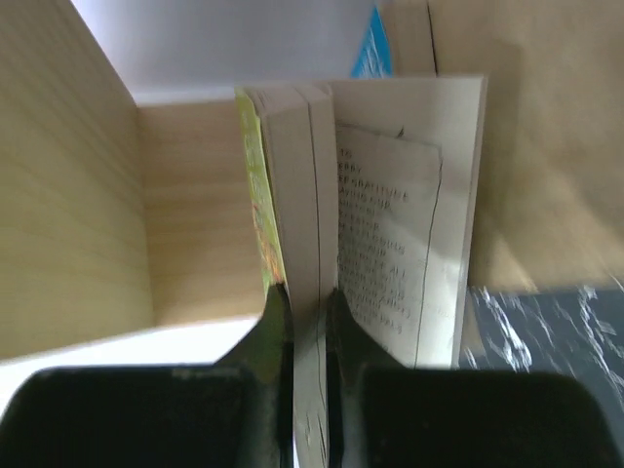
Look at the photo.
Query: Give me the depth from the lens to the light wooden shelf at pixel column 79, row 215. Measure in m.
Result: About 0.199 m.
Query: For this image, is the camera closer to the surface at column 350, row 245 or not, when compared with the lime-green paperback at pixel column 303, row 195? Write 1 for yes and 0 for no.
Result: 0
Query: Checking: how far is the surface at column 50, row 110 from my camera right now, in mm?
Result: I'd say 181 mm.
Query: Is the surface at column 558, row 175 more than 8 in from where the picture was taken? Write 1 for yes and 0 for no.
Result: 0
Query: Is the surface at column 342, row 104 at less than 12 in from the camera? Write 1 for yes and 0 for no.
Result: 1
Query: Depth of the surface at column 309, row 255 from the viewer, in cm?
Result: Looks like 12.1 cm.
